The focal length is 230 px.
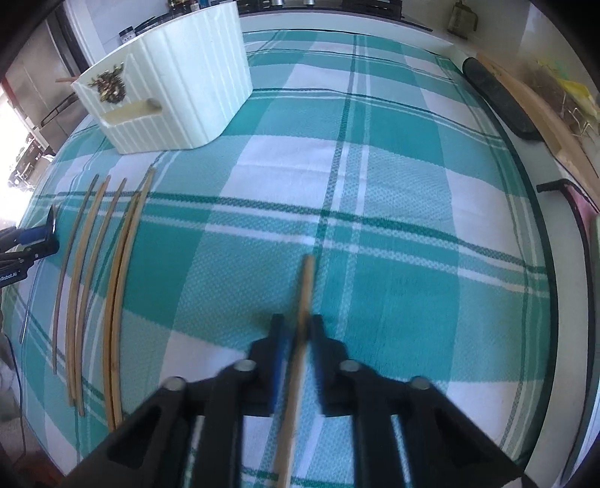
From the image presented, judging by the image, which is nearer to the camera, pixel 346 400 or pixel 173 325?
pixel 346 400

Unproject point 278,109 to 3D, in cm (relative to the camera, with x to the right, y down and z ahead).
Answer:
(-1.8, -15.3, 19.9)

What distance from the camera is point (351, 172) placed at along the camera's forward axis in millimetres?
162

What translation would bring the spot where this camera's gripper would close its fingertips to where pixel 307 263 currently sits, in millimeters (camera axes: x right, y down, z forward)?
(6, -34, 9)

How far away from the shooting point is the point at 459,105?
0.205 meters

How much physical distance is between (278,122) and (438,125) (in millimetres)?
172

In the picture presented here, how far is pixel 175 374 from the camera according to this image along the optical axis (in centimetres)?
11.7

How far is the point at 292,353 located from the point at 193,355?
60 mm

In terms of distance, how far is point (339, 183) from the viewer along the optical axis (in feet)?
0.521

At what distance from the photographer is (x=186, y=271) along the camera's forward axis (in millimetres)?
141

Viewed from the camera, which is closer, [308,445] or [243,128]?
[308,445]

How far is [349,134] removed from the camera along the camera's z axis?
0.179m

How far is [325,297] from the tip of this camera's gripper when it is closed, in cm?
2.2

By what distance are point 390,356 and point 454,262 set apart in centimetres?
7.8

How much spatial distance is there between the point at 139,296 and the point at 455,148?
0.308 m

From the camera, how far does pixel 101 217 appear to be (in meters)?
0.166

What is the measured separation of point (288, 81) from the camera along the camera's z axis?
0.224 metres

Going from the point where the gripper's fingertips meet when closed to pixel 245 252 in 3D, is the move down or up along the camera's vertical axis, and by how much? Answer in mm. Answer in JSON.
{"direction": "up", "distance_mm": 41}

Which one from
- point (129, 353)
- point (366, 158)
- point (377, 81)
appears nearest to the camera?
point (129, 353)

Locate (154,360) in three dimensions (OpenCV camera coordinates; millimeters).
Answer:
(-93, 66, 120)

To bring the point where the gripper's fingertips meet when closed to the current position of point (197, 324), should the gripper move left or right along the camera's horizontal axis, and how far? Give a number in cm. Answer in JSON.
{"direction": "left", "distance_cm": 6.2}

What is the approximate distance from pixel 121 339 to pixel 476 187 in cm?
31.4

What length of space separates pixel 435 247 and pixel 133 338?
0.218 m

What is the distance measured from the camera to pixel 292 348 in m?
0.121

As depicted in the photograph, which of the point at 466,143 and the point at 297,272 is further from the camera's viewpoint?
the point at 466,143

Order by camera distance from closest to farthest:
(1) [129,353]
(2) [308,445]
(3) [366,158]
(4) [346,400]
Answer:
(4) [346,400] → (2) [308,445] → (1) [129,353] → (3) [366,158]

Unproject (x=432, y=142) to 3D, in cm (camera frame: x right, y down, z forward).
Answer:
(13.3, -11.4, 17.4)
